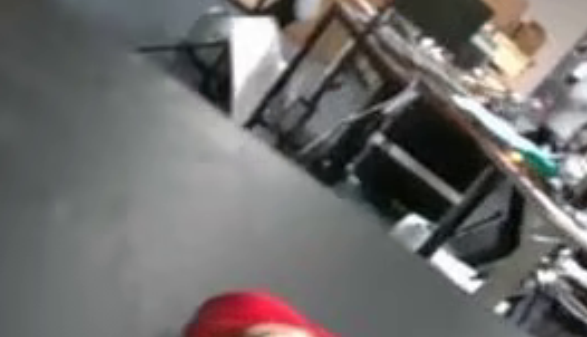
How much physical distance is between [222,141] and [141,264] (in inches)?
8.16

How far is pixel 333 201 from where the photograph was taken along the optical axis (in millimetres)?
579

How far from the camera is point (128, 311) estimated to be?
11.28 inches

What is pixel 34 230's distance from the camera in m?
0.288

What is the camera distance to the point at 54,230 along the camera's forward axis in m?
0.297

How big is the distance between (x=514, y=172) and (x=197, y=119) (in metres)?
1.336

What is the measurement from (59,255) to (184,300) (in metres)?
0.062

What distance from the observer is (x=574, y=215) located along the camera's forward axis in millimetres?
1735

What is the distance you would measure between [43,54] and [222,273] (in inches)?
6.88

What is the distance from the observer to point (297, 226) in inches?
19.25

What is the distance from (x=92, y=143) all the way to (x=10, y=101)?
0.151ft

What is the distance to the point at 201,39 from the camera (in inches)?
149.85

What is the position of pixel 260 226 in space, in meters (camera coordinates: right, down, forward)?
(-0.021, 0.036, 0.446)

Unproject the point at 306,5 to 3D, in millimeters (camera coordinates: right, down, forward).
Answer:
(63, -826, 3817)

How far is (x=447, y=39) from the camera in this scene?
13.294 feet

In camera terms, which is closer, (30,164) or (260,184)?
(30,164)

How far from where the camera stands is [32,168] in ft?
1.061

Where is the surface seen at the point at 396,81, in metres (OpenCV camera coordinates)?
(0.303, -0.256, 2.224)

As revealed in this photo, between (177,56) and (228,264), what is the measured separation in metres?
3.346
